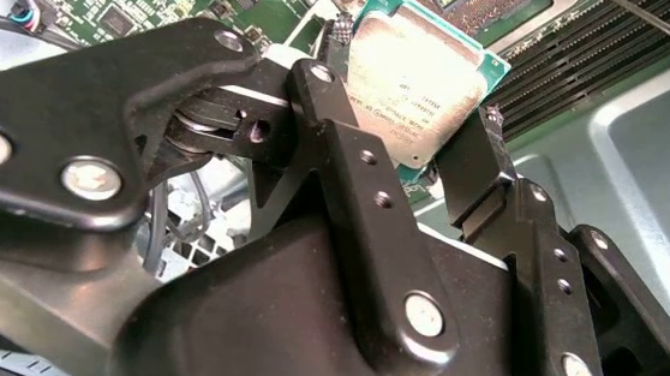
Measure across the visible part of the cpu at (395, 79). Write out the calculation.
Physical size ≈ 4.2 cm
Edge pixels: (350, 48), (461, 125)
Size in the image = √((461 - 350)² + (125 - 48)²) = 135 px
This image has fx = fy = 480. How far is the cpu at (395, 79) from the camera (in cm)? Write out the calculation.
Depth = focal length · physical size / size in the image = 480 · 4.2 / 135 = 14.9 cm
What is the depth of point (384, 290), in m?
0.067
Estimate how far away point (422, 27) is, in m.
0.138
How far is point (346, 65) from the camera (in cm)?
14.1
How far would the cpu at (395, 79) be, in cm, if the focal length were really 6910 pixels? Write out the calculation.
Depth = focal length · physical size / size in the image = 6910 · 4.2 / 135 = 215.0 cm
